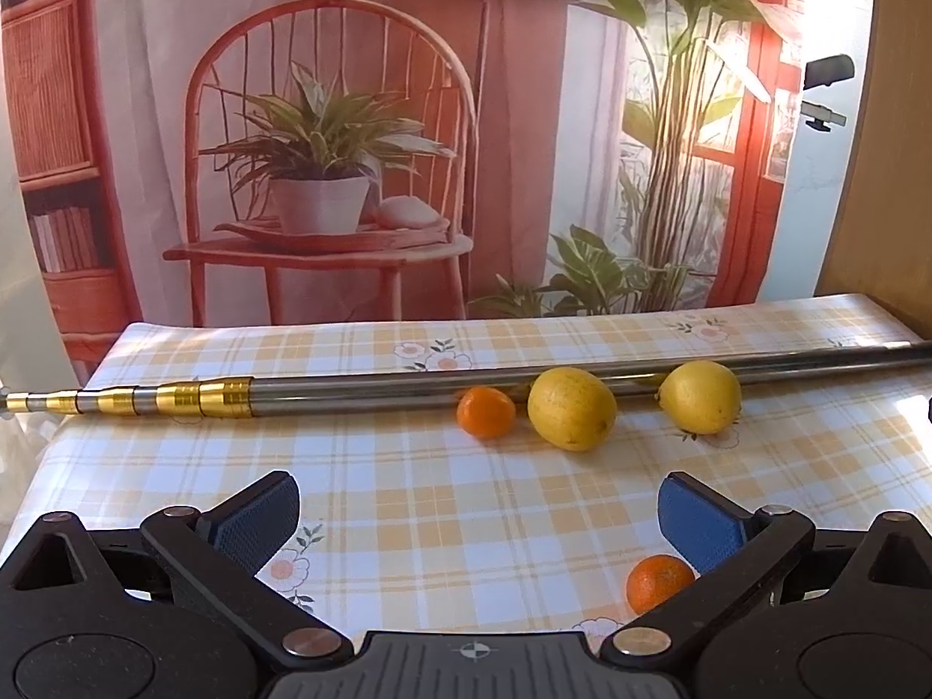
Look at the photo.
Q: If you stretched a string from the large lemon seen at x=571, y=407 straight to the small orange seen at x=484, y=411, how long would it be?
[A] 159 mm
[B] 60 mm
[C] 259 mm
[D] 98 mm
A: B
Q: Find the true width of the large lemon seen at x=571, y=407.
[A] 38 mm
[B] 60 mm
A: B
Q: In the real world, how wide is the small orange seen at x=484, y=411?
[A] 40 mm
[B] 70 mm
A: A
Q: What's the camera depth reading for the small orange seen at x=484, y=411?
[A] 377 mm
[B] 795 mm
A: A
